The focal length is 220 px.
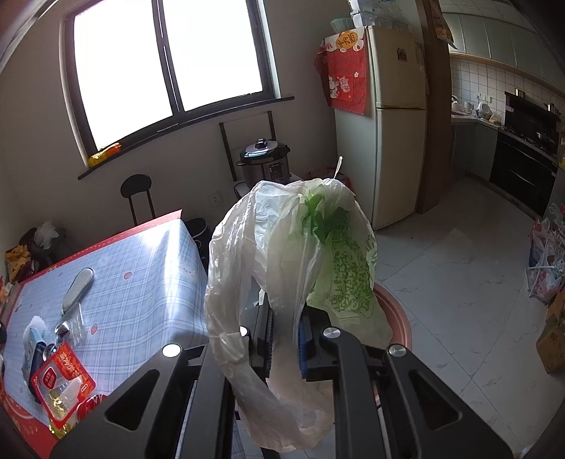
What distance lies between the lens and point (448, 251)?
46.97 inches

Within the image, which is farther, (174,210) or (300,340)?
(174,210)

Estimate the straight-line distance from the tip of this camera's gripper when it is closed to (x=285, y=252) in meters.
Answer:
0.043

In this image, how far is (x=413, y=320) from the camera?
907mm

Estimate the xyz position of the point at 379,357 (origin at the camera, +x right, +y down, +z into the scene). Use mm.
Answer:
(38, 47, 67)

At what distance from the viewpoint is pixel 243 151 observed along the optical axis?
1.181 metres

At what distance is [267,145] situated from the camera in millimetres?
1141

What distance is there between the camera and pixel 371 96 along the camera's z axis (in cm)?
95.0

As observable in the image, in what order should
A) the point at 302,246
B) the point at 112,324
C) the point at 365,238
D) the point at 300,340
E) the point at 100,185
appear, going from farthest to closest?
the point at 100,185, the point at 112,324, the point at 365,238, the point at 302,246, the point at 300,340

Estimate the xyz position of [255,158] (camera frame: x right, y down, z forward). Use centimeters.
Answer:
(-13.5, -40.2, 109.1)

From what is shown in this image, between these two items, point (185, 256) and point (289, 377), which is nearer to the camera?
point (289, 377)

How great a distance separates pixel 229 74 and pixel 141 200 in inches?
41.67

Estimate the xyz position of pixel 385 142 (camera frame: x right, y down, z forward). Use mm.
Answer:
(590, -527, 1061)

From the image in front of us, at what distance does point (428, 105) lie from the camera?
1022 millimetres

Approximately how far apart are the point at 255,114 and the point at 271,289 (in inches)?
57.44

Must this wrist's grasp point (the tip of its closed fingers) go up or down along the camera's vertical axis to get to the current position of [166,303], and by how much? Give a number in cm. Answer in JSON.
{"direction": "down", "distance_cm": 7.1}

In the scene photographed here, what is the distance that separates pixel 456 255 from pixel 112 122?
252.7 centimetres

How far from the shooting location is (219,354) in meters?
0.062

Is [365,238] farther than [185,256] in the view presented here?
No

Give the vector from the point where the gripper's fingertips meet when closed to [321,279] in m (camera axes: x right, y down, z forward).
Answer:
(0.024, -0.009, 0.003)

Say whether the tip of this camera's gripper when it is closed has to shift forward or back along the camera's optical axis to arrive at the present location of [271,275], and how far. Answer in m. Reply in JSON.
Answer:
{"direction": "back", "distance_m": 0.034}

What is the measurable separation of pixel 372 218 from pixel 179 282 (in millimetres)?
1366

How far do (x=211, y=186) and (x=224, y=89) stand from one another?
0.717 meters

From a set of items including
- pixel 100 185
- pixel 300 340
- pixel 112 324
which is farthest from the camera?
pixel 100 185

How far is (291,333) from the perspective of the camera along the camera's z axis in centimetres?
9.4

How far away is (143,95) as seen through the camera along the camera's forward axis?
100.4 centimetres

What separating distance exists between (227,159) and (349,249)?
55.87 inches
